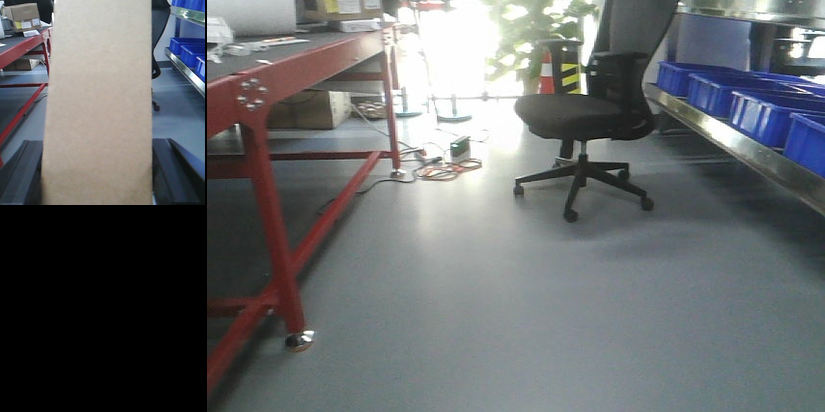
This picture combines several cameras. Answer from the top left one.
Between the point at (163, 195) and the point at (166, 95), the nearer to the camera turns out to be the point at (163, 195).
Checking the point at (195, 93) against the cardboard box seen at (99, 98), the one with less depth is the cardboard box seen at (99, 98).
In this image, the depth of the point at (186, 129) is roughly 185.2cm.
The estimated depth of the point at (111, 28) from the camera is 9.5cm.
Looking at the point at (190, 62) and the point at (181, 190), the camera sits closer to the point at (181, 190).
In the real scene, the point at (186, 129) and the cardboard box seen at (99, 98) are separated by 192.0cm, point to point.
